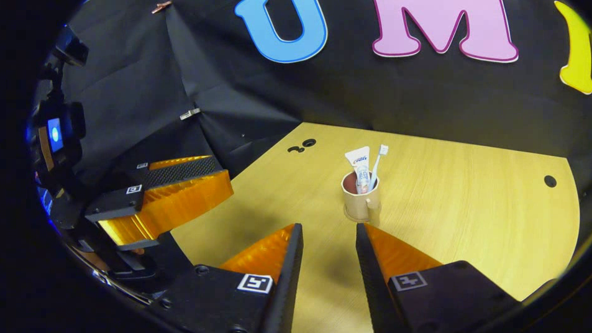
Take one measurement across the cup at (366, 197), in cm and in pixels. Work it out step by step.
Real span ≈ 7.1 cm
Endpoints: (344, 199), (379, 197)
Apparent span = sqrt((379 - 344)^2 + (199 - 197)^2) = 35 px
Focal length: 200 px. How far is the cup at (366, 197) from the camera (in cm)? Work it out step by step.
Distance from the camera = focal length * real span / apparent span = 200 * 7.1 / 35 = 40.6 cm
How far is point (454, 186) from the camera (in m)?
0.413
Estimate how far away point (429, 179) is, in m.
0.462
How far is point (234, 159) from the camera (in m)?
0.974
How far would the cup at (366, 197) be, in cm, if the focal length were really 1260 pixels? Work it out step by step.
Distance from the camera = focal length * real span / apparent span = 1260 * 7.1 / 35 = 255.6 cm
